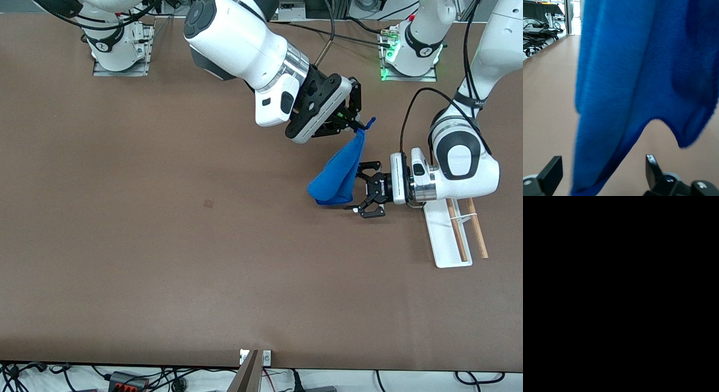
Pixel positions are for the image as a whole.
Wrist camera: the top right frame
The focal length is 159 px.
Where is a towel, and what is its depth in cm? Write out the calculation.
Pixel: (646, 77)
Edges: (575, 94), (717, 100)
Size in pixels = √((717 - 575)² + (100 - 94)²) = 142 px
True size ≈ 11.5 cm
Depth = focal length × true size / size in pixels = 159 × 11.5 / 142 = 12.9 cm
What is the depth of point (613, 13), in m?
0.10
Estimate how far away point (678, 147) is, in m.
0.38
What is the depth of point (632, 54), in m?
0.11
